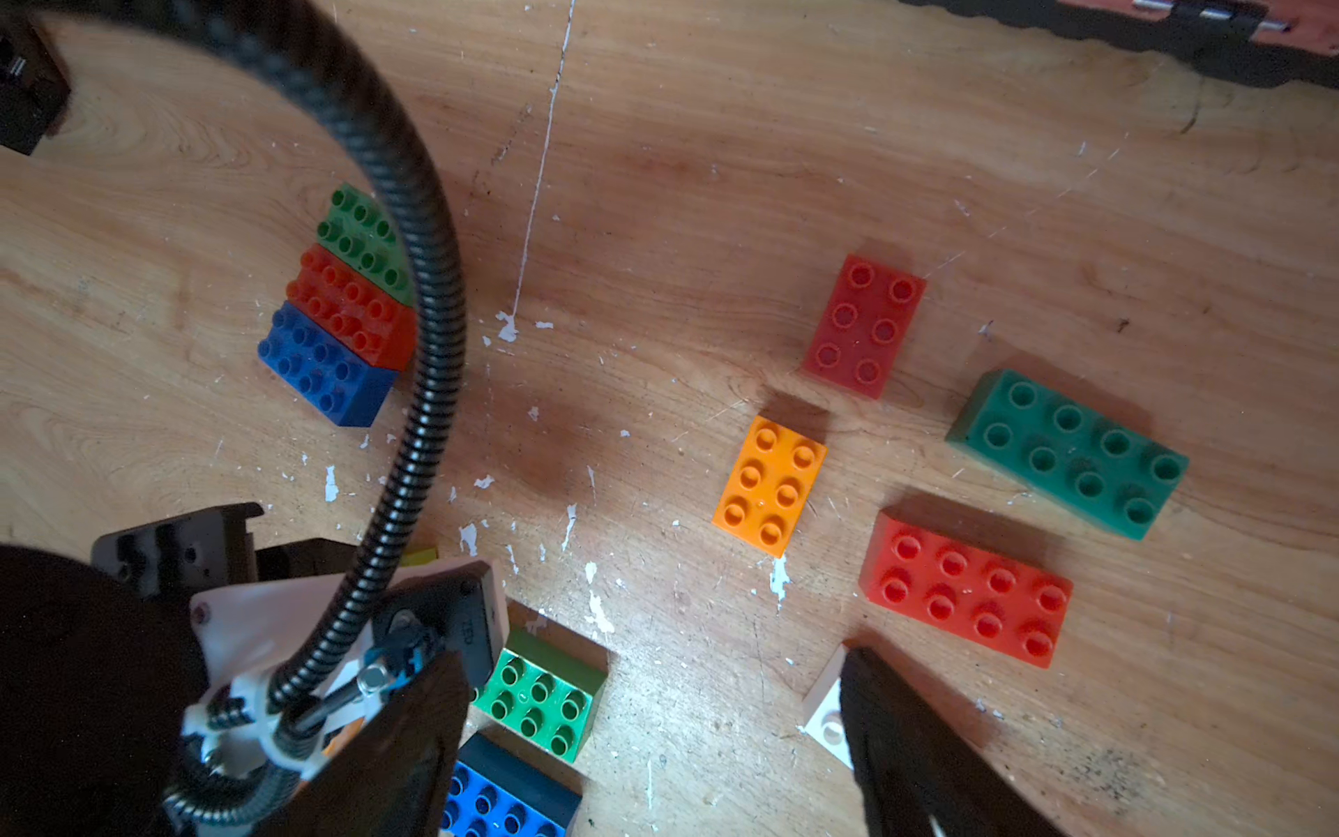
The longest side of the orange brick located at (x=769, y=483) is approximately 2 inches.
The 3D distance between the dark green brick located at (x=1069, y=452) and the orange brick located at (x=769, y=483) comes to 4 inches.
